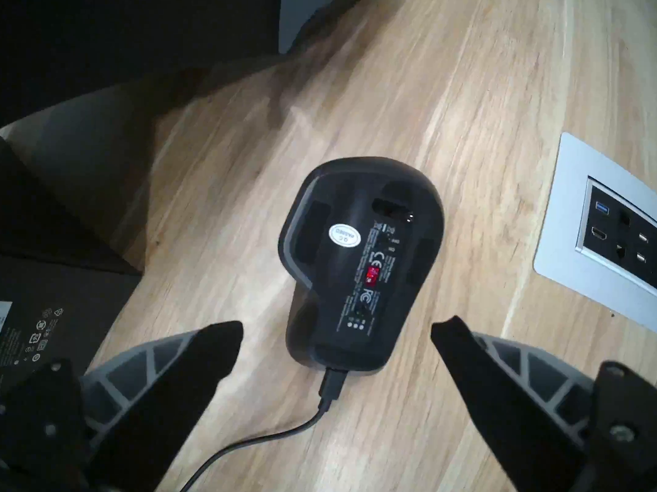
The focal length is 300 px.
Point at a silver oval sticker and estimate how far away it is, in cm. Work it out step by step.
Location: (343, 235)
Endpoints: (329, 235), (360, 235)
Size in the image = 360 − 329 = 31 px
Actual size ≈ 1.5 cm
Depth = focal length × actual size ÷ size in the image = 300 × 1.5 ÷ 31 = 14.5 cm
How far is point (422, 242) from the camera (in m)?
0.150
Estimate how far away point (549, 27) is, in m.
0.234
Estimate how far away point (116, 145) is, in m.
0.199
